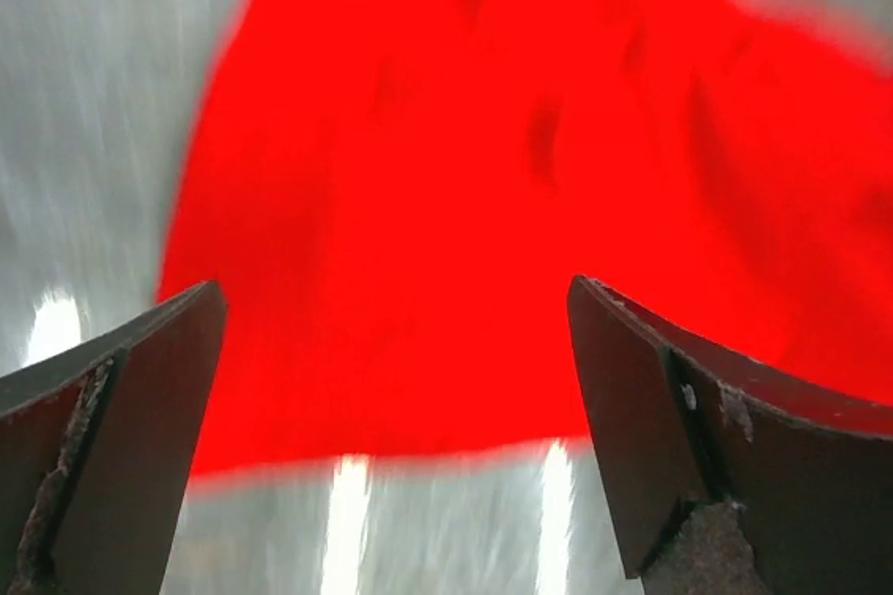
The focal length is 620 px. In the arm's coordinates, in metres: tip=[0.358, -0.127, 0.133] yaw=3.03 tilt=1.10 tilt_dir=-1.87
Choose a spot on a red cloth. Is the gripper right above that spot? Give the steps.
Red cloth: at (492, 87)
Spot straight below the gripper: (302, 311)
Gap right in the picture ≈ 0.082 m
Gap up in the picture ≈ 0.103 m
Picture right, in the arm's axes = (cos(yaw), sin(yaw)) = (cos(3.03), sin(3.03)) = (-0.994, 0.111)
Picture up, in the arm's axes = (-sin(yaw), cos(yaw)) = (-0.111, -0.994)
Move = gap right × picture right + gap up × picture up = 0.082 × (-0.994, 0.111) + 0.103 × (-0.111, -0.994) = (-0.093, -0.093) m
Target = tip + move = (0.358, -0.127) + (-0.093, -0.093) = (0.265, -0.220) m
Distance to move = √((-0.093)² + (-0.093)²) = 0.132 m
Lined up (within 0.02 m)? 0.132 ≥ 0.02, so no
